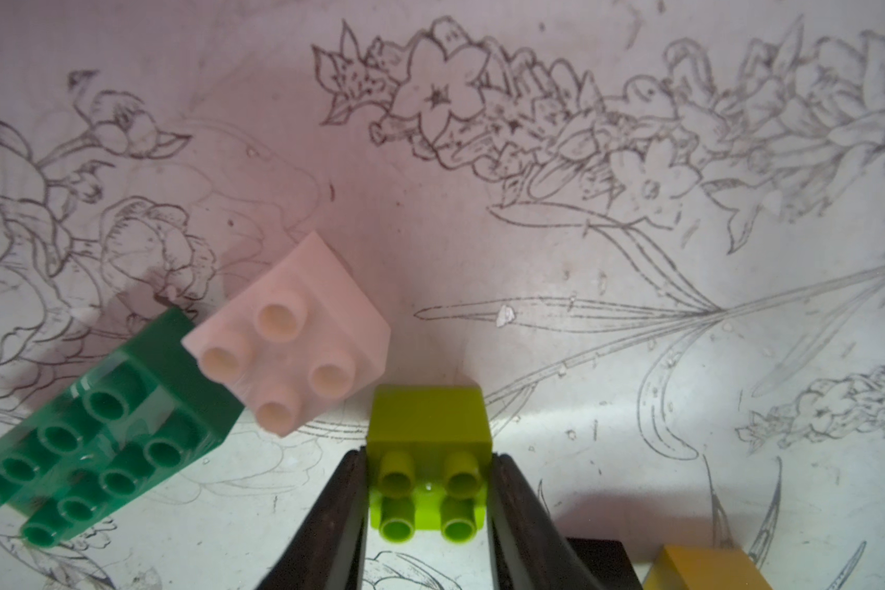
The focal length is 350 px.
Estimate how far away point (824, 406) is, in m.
0.108
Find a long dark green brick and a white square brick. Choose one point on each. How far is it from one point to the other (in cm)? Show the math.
Long dark green brick: at (98, 444), depth: about 8.6 cm
White square brick: at (292, 347), depth: about 7.6 cm
Offset across the image: about 5.7 cm
Depth offset = 8.6 - 7.6 = 1.0 cm
Straight-line distance = sqrt(offset across the image^2 + depth offset^2) = sqrt(5.7^2 + 1.0^2) = 5.8 cm
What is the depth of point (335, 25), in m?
0.072
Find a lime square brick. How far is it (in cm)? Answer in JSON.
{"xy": [427, 421], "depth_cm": 9.1}
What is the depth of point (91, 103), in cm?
7.6
